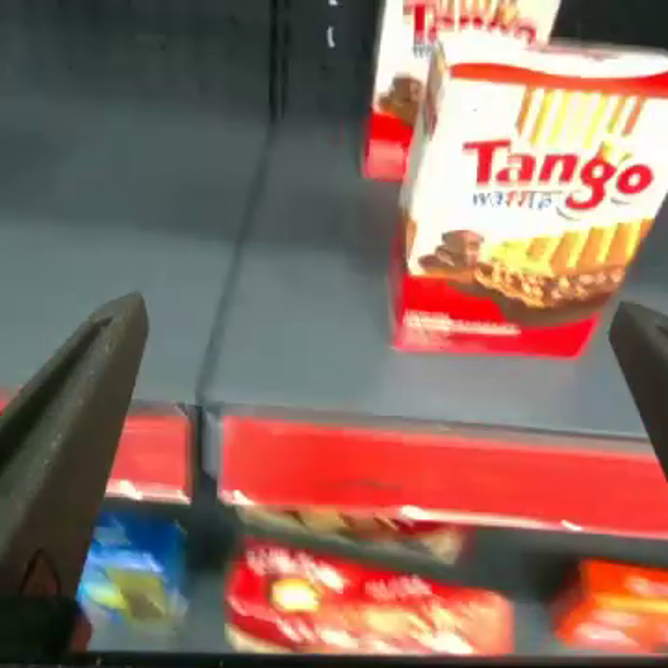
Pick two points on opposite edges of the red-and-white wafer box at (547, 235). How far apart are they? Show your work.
Physical span: about 13.7 cm
Edges: (536, 352), (566, 46)
Apparent span = sqrt((566 - 536)^2 + (352 - 46)^2) = 307 px
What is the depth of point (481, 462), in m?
0.27
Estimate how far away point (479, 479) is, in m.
0.27
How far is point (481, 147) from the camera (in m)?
0.22
